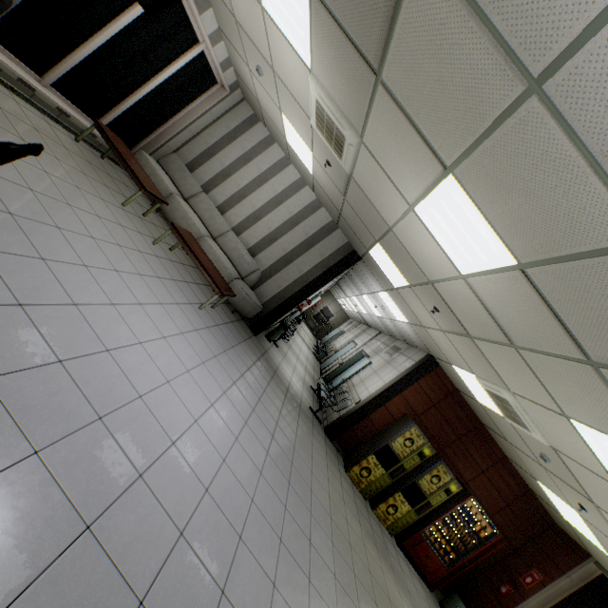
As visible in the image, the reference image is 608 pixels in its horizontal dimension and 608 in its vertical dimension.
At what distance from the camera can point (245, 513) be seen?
291 cm

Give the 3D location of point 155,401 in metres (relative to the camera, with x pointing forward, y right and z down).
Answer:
(2.80, -1.37, 0.90)

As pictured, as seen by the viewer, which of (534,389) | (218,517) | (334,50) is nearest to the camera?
(218,517)

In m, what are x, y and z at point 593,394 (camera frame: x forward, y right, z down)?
(2.79, 2.66, 0.83)

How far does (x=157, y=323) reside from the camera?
3.75 meters

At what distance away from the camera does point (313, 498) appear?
4.51 meters

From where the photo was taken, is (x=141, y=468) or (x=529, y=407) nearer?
(x=141, y=468)

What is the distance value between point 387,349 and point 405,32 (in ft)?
30.9

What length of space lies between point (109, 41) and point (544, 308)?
7.19 metres

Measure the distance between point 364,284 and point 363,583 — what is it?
276 inches

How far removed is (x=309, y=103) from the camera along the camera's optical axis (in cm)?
423

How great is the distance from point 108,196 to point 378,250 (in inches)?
188

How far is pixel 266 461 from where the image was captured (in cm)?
395

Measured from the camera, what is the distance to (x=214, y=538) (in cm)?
238

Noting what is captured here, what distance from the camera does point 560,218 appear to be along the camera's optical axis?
192 centimetres

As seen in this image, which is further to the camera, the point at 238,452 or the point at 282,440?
the point at 282,440

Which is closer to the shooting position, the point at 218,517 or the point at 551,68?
the point at 551,68

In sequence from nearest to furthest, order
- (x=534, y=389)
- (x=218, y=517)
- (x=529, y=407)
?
(x=218, y=517) → (x=534, y=389) → (x=529, y=407)

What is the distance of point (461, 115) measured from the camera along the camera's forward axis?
209 centimetres

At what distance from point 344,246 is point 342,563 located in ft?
19.8

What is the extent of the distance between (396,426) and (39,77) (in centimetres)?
935

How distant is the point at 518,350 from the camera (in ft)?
11.5

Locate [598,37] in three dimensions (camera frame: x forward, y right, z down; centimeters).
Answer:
(124, 120, -108)
